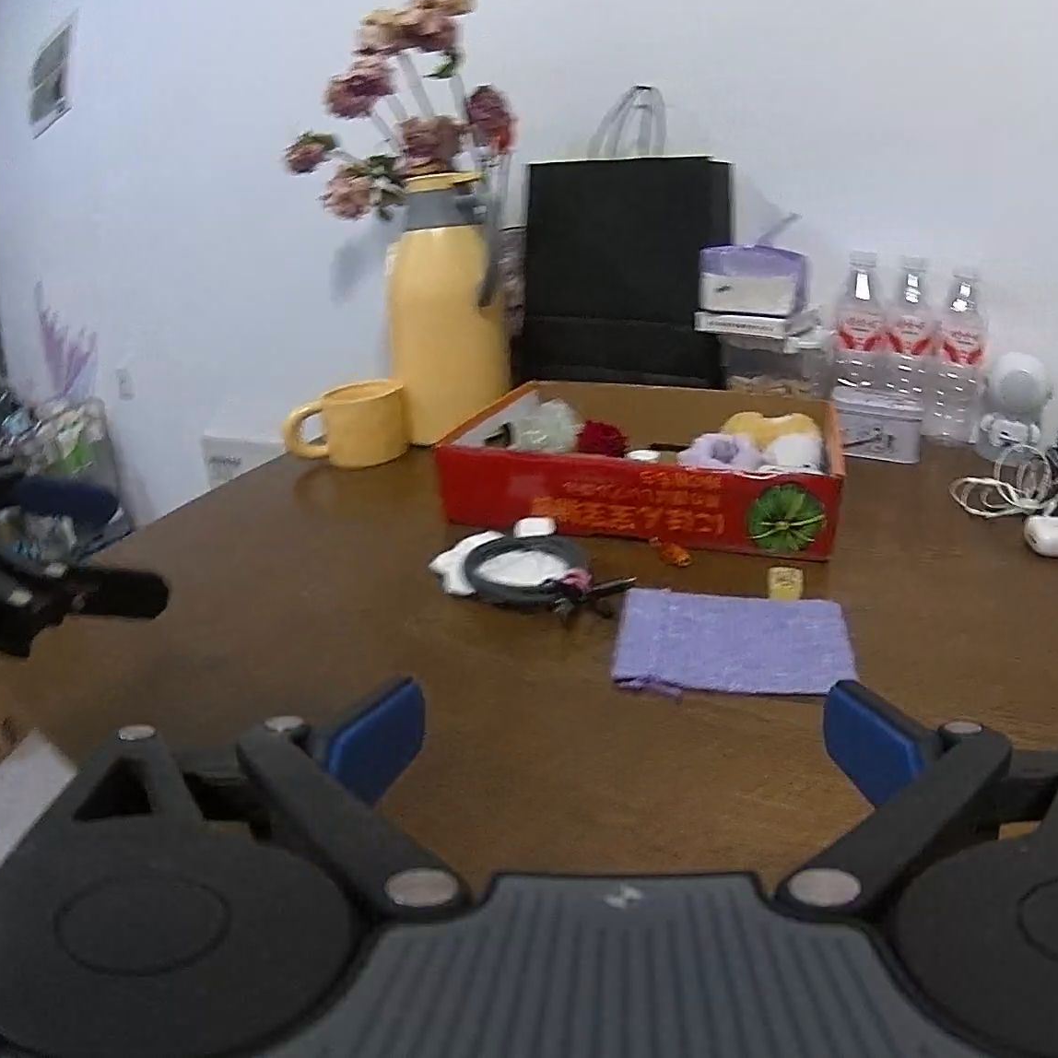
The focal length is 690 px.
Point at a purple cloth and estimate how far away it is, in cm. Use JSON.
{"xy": [677, 640], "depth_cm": 40.5}
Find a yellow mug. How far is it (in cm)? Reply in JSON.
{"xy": [365, 431], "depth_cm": 69.7}
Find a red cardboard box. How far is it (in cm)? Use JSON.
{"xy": [785, 514], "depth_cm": 49.6}
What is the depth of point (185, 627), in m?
0.426
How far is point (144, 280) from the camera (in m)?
1.281
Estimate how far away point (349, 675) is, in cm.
38.4
